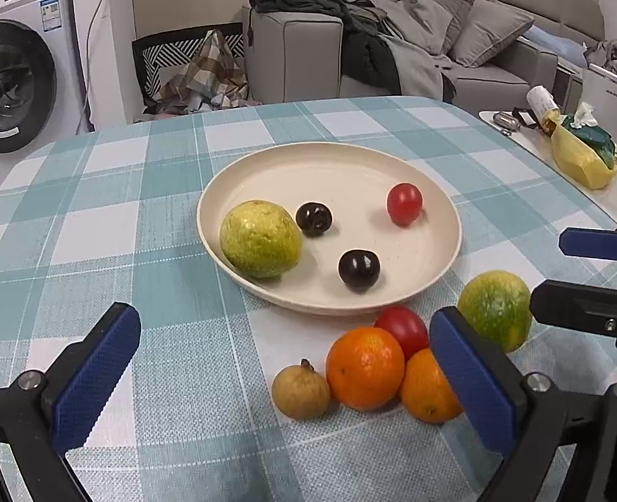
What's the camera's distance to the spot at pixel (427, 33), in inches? 43.1 in.
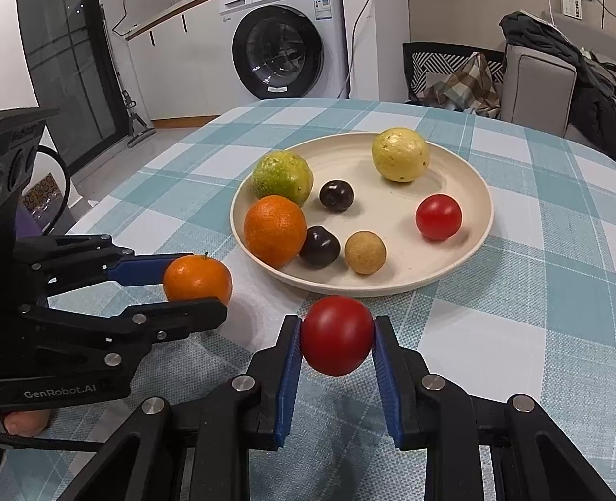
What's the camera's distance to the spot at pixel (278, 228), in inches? 6.6 in.
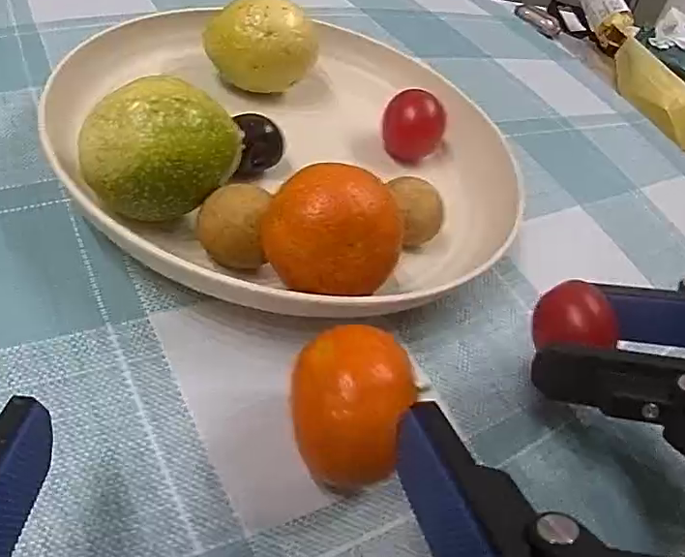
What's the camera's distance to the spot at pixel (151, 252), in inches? 6.2 in.
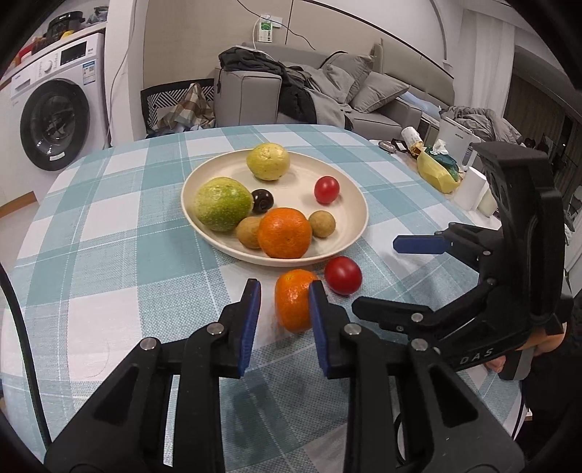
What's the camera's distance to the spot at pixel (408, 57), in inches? 61.8 in.
